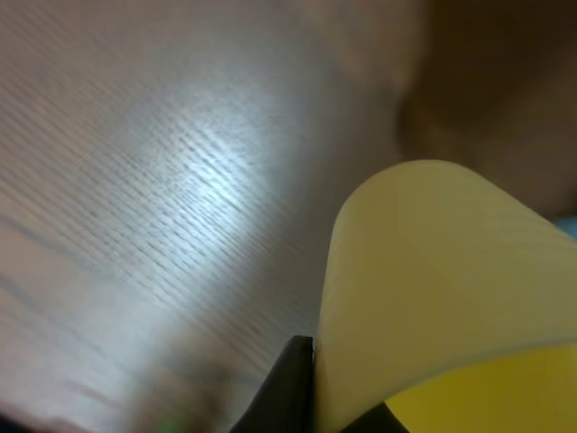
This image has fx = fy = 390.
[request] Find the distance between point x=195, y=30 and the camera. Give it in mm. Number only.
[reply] 170
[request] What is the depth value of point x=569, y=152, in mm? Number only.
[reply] 175
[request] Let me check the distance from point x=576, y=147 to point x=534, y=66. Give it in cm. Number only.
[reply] 4.5
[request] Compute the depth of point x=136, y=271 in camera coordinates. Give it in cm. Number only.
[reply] 23.9
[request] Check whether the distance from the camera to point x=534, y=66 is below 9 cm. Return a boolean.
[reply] false
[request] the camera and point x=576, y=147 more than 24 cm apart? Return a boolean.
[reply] false
